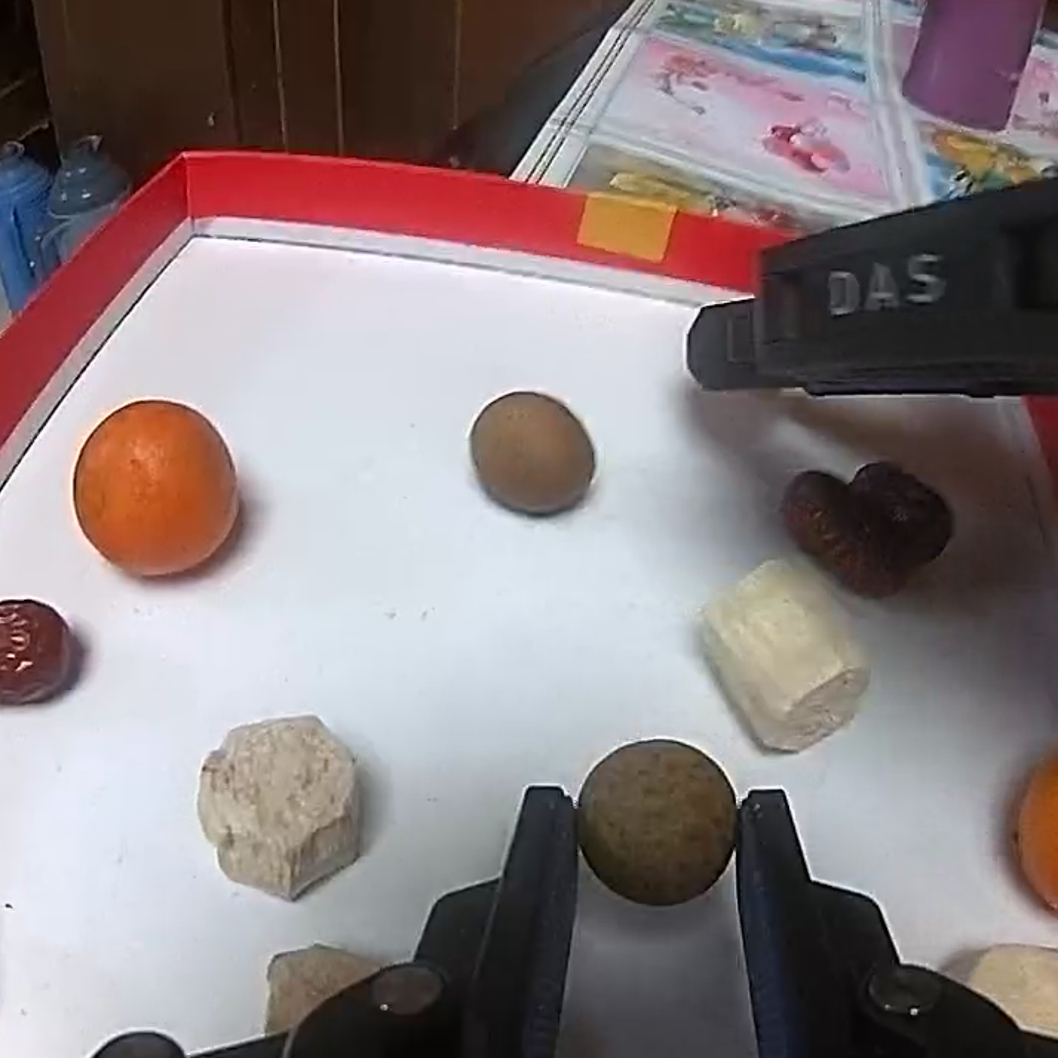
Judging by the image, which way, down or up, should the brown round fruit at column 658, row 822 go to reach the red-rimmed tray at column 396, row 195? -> Up.
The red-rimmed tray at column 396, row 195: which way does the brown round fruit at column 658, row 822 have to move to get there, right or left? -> Left.
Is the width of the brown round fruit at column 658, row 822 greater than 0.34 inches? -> Yes.
